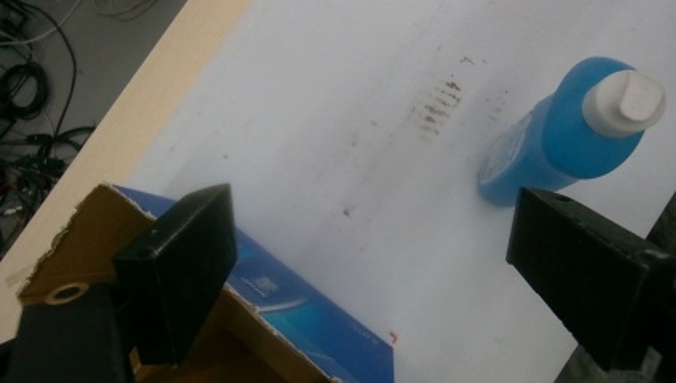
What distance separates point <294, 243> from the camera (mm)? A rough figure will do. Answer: 376 mm
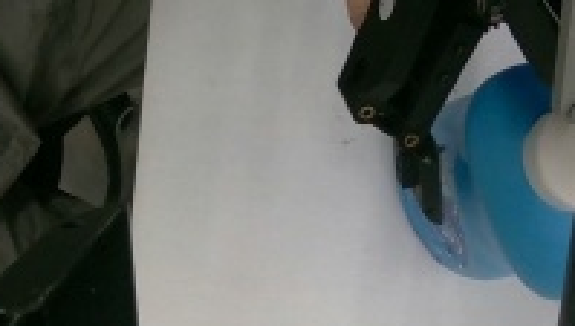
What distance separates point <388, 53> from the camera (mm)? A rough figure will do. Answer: 200 mm
